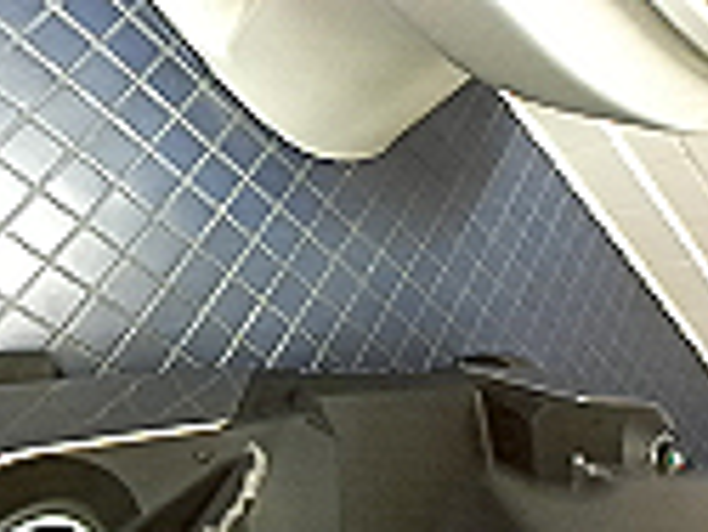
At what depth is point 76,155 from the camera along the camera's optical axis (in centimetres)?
52.1

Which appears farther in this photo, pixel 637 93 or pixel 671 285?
pixel 671 285

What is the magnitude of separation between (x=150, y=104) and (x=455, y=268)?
1.642 ft

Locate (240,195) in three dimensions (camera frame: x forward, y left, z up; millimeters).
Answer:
(620, 140, 87)

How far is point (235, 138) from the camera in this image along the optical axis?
623mm

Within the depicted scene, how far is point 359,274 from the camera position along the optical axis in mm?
710

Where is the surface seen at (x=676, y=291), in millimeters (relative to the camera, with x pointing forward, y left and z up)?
(1155, -700, -57)

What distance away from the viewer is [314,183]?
68.1cm

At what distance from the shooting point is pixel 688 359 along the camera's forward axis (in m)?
1.217

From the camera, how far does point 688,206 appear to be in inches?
38.25

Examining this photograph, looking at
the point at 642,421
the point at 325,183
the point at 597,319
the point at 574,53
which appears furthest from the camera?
the point at 597,319

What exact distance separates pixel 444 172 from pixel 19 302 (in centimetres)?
61.5

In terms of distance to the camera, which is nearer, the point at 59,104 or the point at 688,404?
the point at 59,104

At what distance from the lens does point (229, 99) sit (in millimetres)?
625

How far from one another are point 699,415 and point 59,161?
1391 millimetres

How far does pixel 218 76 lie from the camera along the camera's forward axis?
602mm

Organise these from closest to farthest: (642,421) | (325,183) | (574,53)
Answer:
(574,53)
(642,421)
(325,183)

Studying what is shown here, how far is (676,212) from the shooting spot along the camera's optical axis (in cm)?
99.0

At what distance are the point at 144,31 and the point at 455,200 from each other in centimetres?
50.6

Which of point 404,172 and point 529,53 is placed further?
point 404,172

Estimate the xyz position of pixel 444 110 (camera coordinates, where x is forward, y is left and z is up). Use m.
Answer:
(0.838, -0.144, 0.251)

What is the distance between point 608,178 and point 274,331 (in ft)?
2.383

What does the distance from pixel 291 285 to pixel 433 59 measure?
309 millimetres
